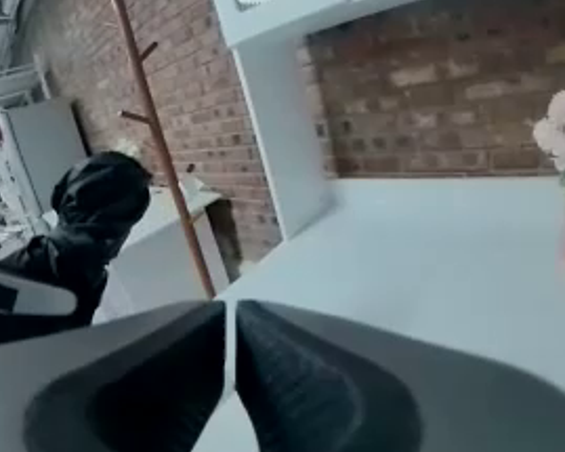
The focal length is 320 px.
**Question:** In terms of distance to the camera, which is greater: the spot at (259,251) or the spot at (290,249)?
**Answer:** spot at (259,251)

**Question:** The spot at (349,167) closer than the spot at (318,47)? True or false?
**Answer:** false

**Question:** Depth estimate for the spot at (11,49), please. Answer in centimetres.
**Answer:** 254.8

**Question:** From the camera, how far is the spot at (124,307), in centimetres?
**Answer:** 121.2

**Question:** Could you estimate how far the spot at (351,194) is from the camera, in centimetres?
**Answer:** 90.9

